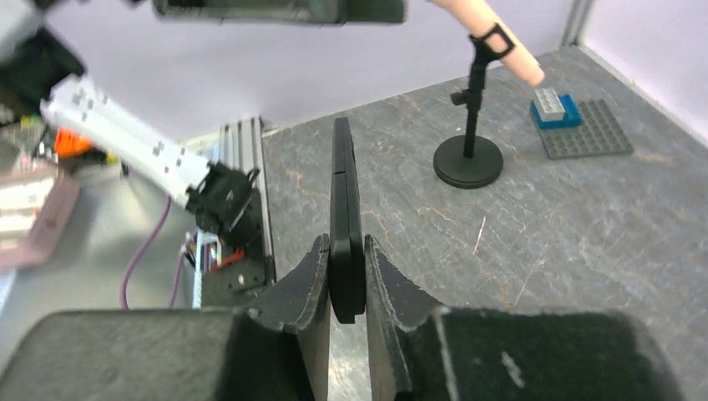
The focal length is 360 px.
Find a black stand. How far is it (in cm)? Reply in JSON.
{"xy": [469, 159], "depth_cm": 60.5}
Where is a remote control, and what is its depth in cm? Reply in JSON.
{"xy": [344, 188], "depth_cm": 15.0}
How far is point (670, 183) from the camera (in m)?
0.53
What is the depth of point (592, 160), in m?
0.58
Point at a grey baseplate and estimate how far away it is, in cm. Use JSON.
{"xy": [584, 129], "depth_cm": 61.4}
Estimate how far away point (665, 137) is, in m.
0.59
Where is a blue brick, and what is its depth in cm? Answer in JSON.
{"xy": [571, 111], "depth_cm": 61.2}
